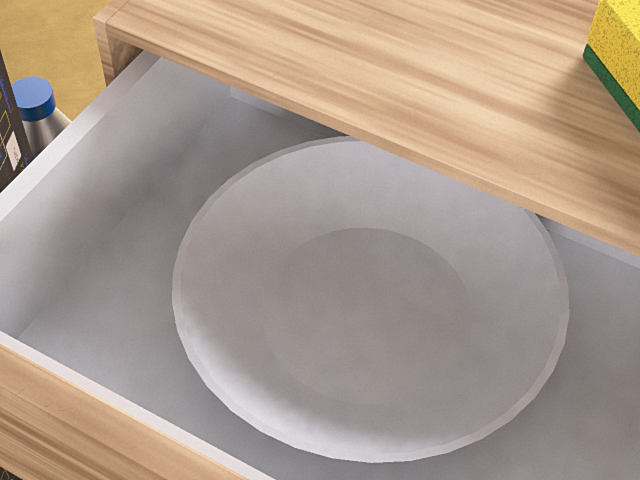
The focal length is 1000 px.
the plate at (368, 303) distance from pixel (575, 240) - 4 inches.
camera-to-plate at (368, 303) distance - 15 inches.
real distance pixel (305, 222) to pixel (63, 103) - 69 inches.
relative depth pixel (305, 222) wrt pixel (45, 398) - 5 inches.
